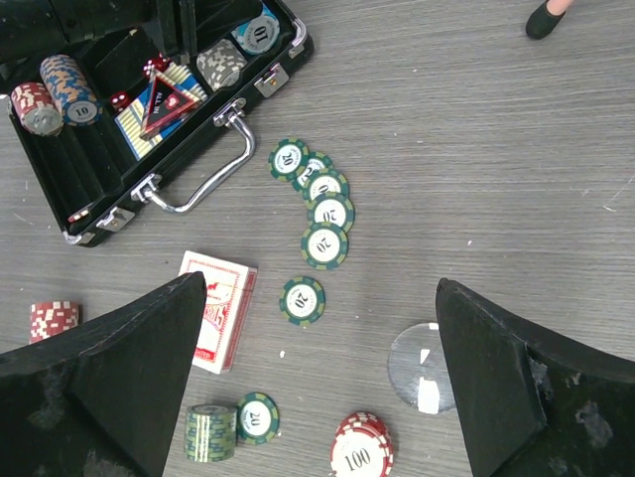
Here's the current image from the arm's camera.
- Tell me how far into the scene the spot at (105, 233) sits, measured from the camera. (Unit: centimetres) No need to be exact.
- It's 42cm away.
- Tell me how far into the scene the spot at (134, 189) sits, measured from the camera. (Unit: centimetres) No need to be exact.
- It's 39cm away.
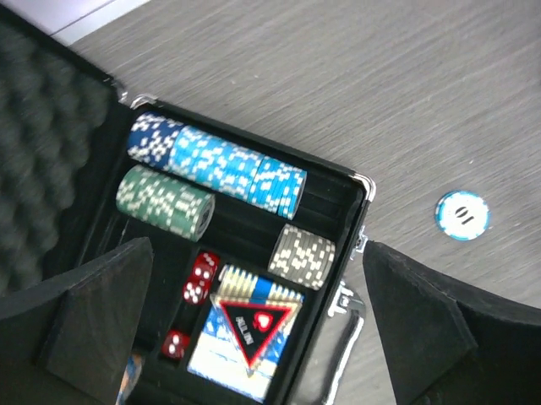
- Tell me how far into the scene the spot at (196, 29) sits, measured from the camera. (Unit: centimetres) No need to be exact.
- It's 33cm away.
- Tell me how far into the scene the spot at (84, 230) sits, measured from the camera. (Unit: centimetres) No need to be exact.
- It's 29cm away.
